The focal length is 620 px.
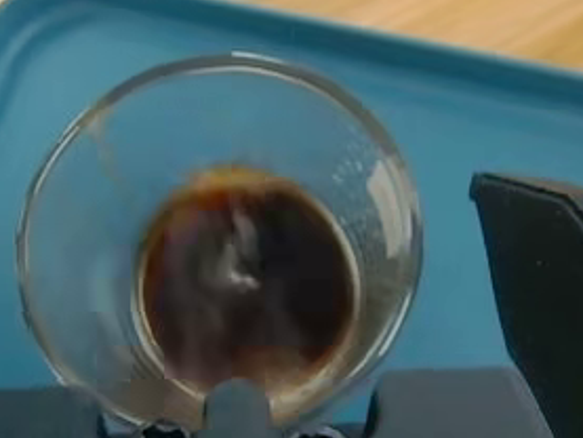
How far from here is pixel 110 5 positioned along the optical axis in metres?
0.221

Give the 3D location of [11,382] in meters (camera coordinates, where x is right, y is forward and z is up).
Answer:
(-0.087, 0.185, -0.050)

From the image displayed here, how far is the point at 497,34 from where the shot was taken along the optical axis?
21.2cm

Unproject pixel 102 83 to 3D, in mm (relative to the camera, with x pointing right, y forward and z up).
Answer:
(-65, 214, 47)

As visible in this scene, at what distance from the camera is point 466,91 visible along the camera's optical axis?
0.205m

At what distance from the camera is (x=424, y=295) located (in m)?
0.188

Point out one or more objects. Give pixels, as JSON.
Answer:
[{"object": "coffee", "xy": [247, 281]}]

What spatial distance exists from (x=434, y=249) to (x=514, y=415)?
139 millimetres

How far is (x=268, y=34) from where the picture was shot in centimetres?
21.3

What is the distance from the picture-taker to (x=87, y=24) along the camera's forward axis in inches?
8.68

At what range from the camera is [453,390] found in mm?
57

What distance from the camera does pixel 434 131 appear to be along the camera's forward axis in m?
0.203
